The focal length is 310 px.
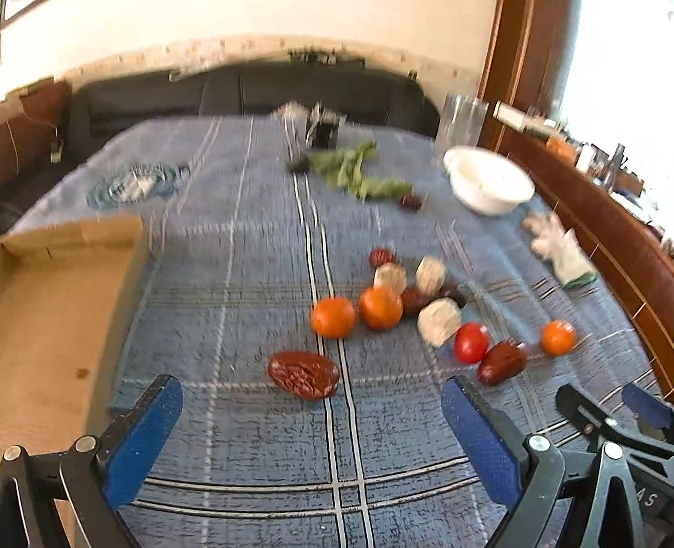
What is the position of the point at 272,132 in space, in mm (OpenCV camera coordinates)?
(-121, -279, 550)

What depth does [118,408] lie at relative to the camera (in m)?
0.144

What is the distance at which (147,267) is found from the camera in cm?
24.1

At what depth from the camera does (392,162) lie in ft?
1.645

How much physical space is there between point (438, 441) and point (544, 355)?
14.9cm

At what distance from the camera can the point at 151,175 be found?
37.4 centimetres

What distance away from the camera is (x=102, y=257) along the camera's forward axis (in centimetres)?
23.2

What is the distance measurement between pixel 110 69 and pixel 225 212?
5.485 ft

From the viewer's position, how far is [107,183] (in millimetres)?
345

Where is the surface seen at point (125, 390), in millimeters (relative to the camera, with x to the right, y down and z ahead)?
(-136, 75, 155)

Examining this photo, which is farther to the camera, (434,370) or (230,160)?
(230,160)

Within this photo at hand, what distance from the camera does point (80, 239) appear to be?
0.223 meters

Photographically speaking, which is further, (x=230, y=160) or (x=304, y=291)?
(x=230, y=160)

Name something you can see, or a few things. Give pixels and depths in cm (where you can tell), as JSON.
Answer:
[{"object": "lone small orange", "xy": [557, 337], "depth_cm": 22.5}, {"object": "glossy dark date", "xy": [502, 363], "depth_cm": 19.6}, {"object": "white bowl", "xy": [490, 185]}, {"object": "open cardboard box", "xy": [14, 351]}, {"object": "pale chunk", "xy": [438, 322], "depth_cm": 21.6}, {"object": "blue checked cloth", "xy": [264, 451], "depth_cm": 15.0}]

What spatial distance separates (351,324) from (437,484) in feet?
0.406

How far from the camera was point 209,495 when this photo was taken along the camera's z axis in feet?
0.402

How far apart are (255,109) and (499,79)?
107.2cm

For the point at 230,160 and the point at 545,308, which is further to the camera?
the point at 230,160
